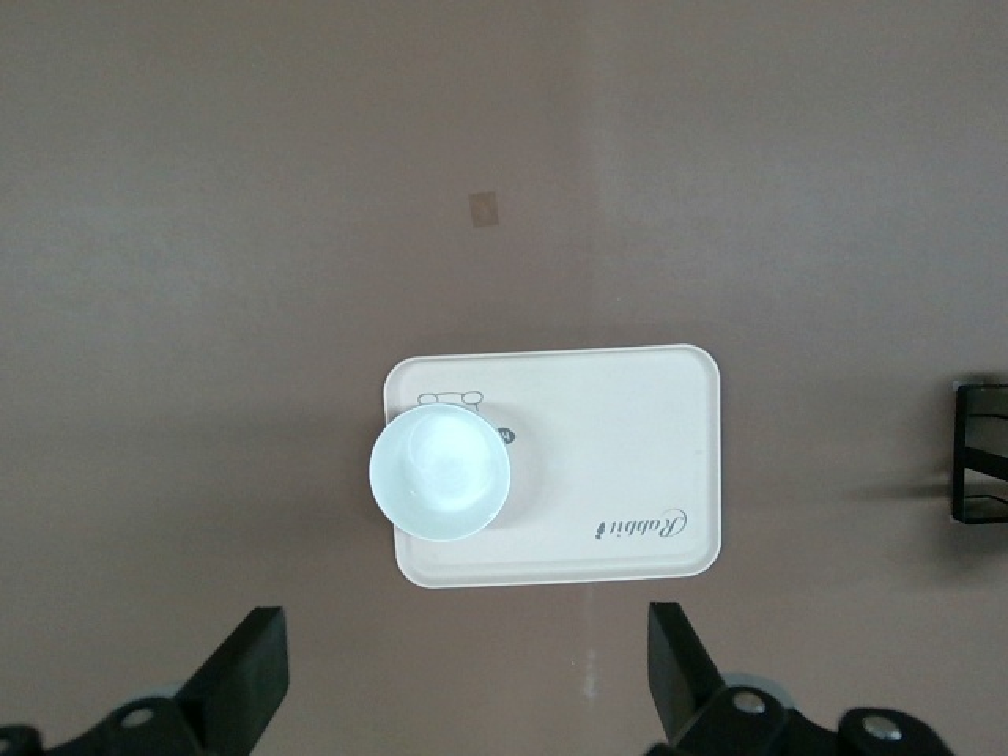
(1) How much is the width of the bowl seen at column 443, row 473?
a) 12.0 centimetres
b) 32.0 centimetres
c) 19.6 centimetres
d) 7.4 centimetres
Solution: a
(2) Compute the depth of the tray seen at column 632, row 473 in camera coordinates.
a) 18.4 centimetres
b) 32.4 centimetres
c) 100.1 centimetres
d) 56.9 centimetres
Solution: d
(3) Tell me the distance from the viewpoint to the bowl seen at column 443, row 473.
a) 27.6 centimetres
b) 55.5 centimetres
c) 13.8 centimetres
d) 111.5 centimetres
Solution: b
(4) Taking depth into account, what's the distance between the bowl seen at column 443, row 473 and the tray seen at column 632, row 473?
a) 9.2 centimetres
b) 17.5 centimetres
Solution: b
